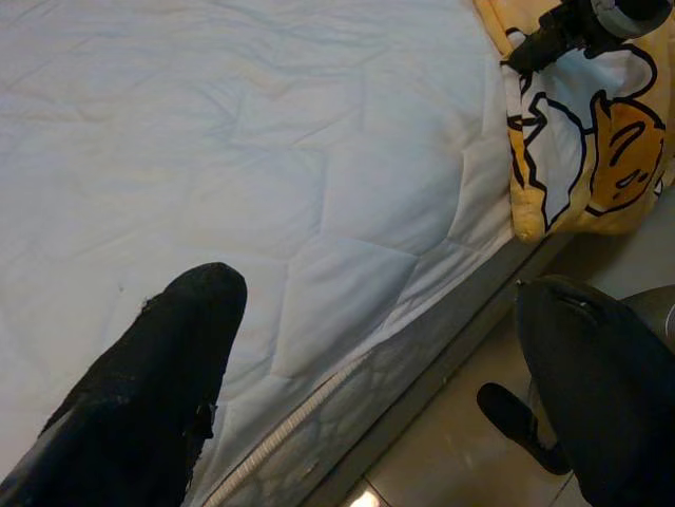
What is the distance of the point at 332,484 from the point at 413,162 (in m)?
0.413

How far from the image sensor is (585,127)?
411 mm

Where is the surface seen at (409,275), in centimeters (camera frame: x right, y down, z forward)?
(5.8, 1.4, 36.2)

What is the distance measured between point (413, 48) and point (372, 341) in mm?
284

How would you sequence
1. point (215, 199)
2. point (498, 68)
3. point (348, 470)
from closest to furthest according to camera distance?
point (215, 199), point (498, 68), point (348, 470)

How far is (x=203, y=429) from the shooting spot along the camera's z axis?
78mm

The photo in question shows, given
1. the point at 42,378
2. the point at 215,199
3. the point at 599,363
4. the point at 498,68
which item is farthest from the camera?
the point at 498,68

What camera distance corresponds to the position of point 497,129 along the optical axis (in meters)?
0.385

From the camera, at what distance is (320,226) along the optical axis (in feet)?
1.109

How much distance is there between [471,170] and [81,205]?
338 mm

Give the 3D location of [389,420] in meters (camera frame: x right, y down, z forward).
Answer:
(0.066, 0.221, 0.583)

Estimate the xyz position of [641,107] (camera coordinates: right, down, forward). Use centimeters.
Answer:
(30.9, -15.6, 43.8)

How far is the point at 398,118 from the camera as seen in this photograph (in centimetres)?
37.8

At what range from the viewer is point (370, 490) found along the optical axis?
0.768 metres

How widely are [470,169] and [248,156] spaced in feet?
0.637

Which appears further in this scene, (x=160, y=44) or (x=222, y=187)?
(x=160, y=44)

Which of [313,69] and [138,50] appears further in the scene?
[138,50]

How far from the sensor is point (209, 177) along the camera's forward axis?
0.364m

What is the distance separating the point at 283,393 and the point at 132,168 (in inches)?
9.39

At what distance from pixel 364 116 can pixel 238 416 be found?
0.266 metres

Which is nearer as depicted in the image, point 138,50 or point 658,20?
point 658,20

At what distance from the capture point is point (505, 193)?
1.287 feet

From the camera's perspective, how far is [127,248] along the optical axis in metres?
0.335
